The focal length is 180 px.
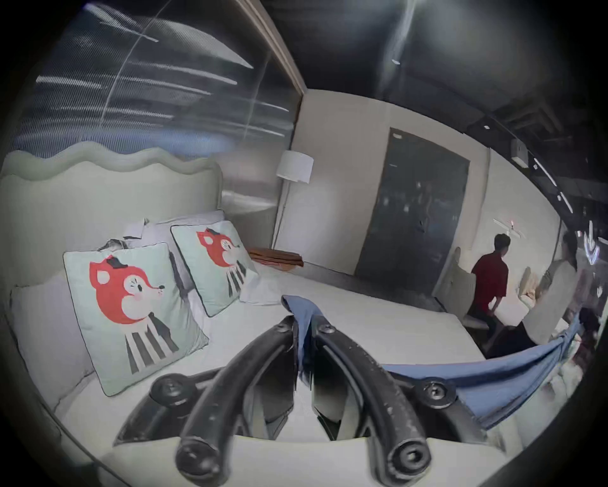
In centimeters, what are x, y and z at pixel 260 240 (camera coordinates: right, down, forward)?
(-56.3, -5.0, 227.6)

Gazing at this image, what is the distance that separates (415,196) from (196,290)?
8.949ft

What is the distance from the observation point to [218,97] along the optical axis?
870 mm

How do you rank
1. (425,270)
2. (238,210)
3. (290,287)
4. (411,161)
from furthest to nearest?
(425,270) > (411,161) > (238,210) > (290,287)

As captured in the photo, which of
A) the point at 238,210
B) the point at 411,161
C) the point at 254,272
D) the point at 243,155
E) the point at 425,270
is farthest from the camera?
the point at 425,270

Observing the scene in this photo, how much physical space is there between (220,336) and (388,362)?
2.144 feet

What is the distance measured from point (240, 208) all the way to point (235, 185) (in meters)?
0.26

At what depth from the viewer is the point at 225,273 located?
0.74 m

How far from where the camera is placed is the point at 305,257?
2.75 meters

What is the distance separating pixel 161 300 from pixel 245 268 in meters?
0.47

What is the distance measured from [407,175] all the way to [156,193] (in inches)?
108.52

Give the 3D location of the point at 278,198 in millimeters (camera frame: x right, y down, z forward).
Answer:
(-369, -657, 2521)

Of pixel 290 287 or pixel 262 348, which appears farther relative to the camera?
pixel 290 287

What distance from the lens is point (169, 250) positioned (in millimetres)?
613

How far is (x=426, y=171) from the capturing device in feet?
6.87

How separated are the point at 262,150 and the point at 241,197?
596mm

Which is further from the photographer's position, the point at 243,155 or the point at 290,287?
the point at 243,155

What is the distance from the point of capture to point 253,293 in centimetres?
81.4

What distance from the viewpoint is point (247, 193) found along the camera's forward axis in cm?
172.8

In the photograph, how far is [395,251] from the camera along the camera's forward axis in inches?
97.10

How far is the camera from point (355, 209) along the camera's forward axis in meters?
2.45

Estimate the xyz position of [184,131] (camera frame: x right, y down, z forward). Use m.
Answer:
(-0.688, -0.647, 0.757)

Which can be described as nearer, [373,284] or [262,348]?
[262,348]
